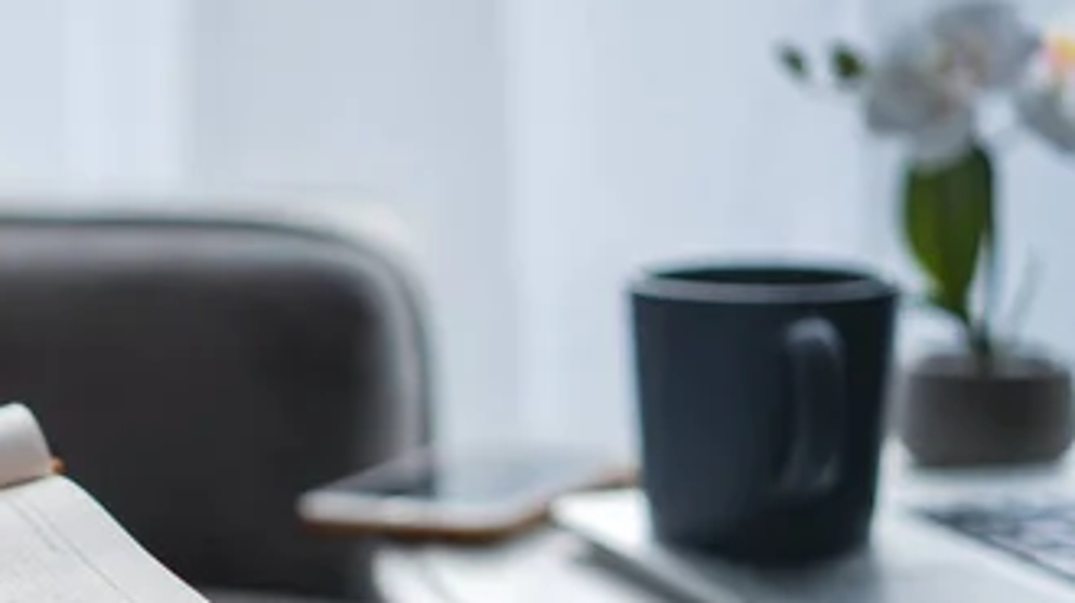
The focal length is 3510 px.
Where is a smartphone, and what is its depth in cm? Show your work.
Position in the image: (460, 490)
Opposite edges: (301, 513), (633, 470)
Size in the image = √((633 − 301)² + (513 − 470)²) = 335 px
Actual size ≈ 11.8 cm
Depth = focal length × actual size ÷ size in the image = 3510 × 11.8 ÷ 335 = 123.6 cm
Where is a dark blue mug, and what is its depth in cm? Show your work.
Position in the image: (763, 405)
Opposite edges: (760, 265), (767, 562)
Size in the image = √((767 − 760)² + (562 − 265)²) = 297 px
Actual size ≈ 9.3 cm
Depth = focal length × actual size ÷ size in the image = 3510 × 9.3 ÷ 297 = 109.9 cm
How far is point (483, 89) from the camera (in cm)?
173.2
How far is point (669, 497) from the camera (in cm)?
112.7
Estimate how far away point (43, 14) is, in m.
1.728
